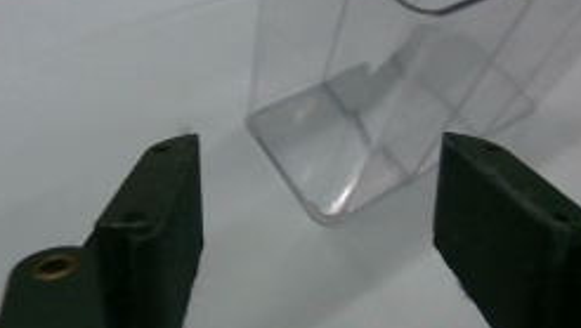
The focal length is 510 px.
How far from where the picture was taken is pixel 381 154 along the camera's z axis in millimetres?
163

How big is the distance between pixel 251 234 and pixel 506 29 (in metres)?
0.105

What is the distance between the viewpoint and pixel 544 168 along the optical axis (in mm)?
220

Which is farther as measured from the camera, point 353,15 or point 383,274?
point 383,274

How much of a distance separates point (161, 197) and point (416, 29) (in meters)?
0.067

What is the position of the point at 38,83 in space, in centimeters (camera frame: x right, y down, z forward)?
(-10.4, -3.3, 20.6)

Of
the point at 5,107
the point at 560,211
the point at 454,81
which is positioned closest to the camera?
the point at 560,211

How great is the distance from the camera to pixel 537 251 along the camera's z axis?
7.5 centimetres

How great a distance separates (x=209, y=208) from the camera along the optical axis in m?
0.186

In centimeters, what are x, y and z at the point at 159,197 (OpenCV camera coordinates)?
(-2.0, 0.5, 7.7)

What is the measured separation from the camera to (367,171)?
0.552 feet

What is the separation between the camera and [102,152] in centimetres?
19.2

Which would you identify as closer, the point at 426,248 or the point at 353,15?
the point at 353,15

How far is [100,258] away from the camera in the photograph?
0.226 ft

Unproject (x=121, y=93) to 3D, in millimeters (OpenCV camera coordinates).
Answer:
(-70, -30, 209)

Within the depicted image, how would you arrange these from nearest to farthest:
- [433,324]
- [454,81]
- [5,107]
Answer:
[454,81], [433,324], [5,107]

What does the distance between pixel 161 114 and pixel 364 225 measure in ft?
0.301

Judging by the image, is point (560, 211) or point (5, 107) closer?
point (560, 211)

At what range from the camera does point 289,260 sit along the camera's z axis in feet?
0.591

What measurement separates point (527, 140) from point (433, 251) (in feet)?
0.253

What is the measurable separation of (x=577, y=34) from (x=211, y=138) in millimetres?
138

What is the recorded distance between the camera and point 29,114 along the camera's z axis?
19.7cm

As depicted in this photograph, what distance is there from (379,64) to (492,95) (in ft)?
0.244
